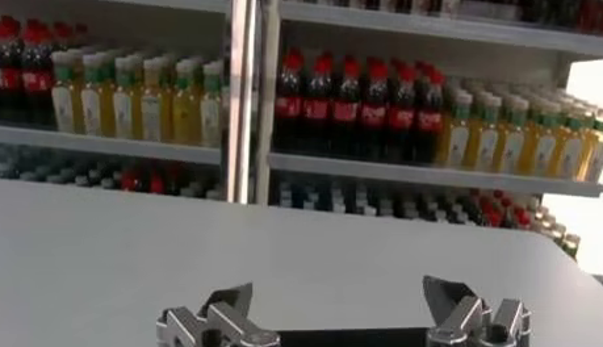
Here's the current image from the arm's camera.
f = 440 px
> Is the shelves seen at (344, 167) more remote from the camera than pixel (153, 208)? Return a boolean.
True
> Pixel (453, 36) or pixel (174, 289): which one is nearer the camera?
Pixel (174, 289)
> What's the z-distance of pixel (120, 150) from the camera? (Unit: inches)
43.3 in
